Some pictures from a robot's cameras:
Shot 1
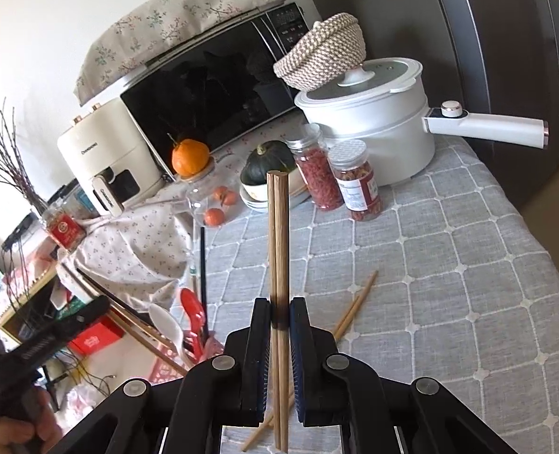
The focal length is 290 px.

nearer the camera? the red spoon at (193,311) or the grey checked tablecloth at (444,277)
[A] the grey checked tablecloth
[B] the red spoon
[B]

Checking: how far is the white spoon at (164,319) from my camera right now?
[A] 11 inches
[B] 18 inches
[A]

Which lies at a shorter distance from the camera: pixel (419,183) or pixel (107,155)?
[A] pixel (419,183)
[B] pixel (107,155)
[A]

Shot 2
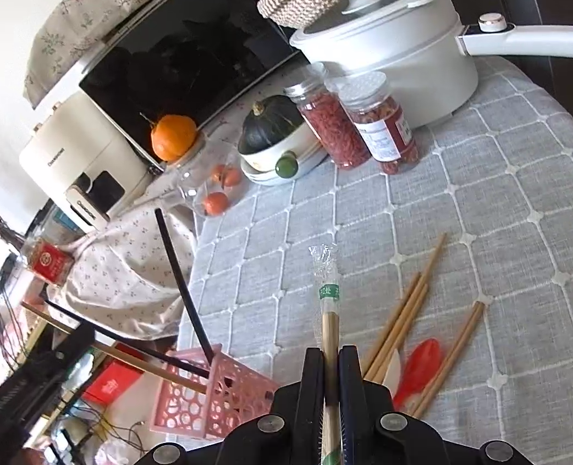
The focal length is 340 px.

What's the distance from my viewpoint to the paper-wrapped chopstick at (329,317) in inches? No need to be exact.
5 inches.

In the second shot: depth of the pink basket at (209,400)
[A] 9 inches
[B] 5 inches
[A]

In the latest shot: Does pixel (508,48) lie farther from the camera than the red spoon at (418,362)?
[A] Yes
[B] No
[A]

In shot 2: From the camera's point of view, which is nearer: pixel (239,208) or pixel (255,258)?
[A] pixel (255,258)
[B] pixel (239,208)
[A]

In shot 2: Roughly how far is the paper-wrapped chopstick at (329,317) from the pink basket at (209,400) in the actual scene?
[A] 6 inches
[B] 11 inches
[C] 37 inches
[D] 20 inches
[A]

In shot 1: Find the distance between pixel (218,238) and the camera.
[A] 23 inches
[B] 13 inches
[A]

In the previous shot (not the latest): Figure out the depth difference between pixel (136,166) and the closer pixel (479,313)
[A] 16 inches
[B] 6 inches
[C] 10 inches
[A]

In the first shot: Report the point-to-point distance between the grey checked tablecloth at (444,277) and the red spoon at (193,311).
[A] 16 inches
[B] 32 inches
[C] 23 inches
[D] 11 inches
[D]

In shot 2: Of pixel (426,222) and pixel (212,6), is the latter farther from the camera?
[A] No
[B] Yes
[B]

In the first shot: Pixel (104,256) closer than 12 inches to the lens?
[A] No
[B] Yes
[A]

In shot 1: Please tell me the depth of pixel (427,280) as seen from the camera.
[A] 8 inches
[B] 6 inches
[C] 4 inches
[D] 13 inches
[D]

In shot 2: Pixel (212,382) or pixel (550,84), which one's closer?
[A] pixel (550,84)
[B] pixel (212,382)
[B]

